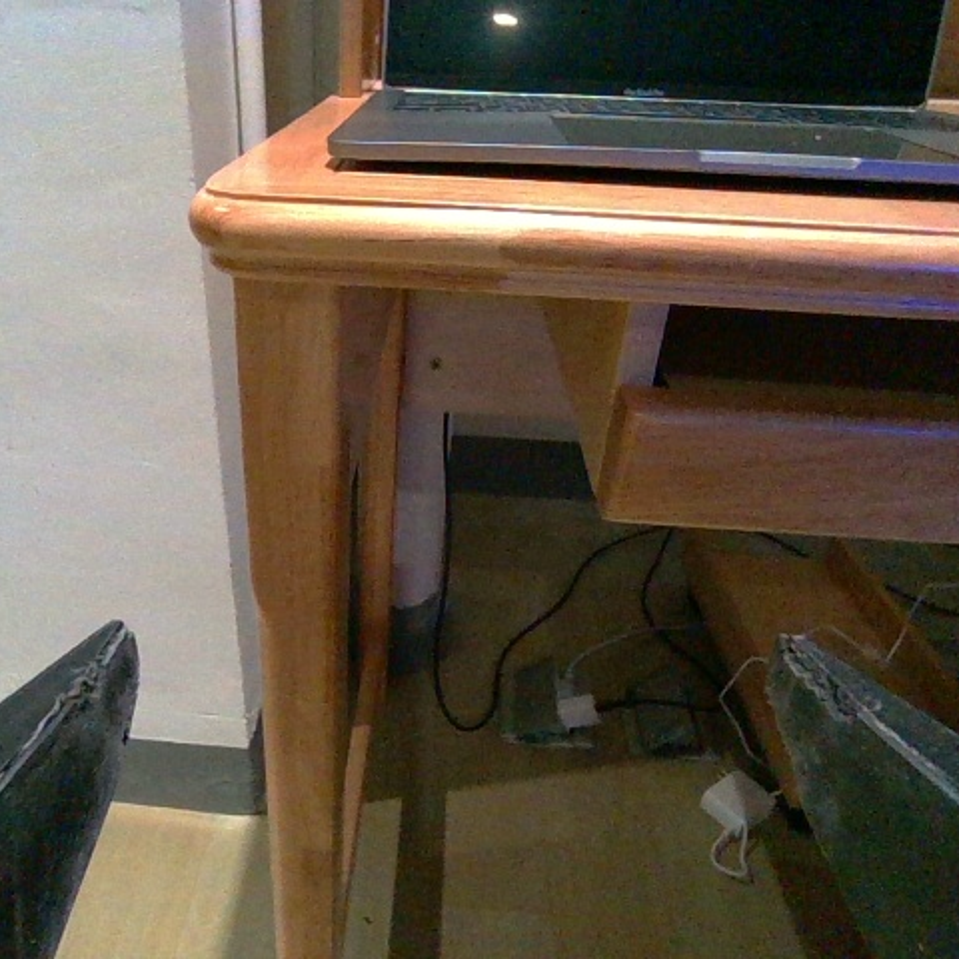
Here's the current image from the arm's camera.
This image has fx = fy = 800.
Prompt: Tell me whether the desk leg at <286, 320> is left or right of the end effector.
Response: left

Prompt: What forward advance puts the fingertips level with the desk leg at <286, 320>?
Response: 18.5 centimetres

